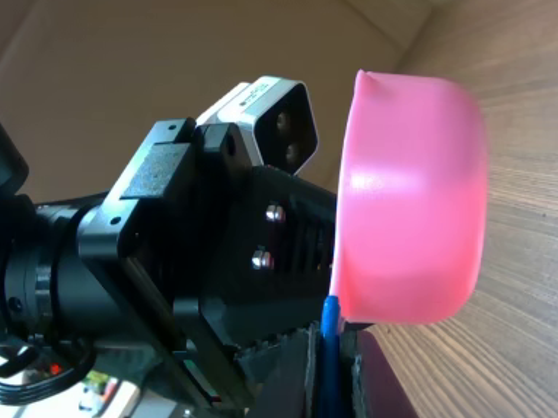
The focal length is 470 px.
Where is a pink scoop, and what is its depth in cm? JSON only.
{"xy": [414, 159], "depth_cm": 11.4}
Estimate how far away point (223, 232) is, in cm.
16.0
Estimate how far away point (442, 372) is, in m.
0.405
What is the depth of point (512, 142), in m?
0.497
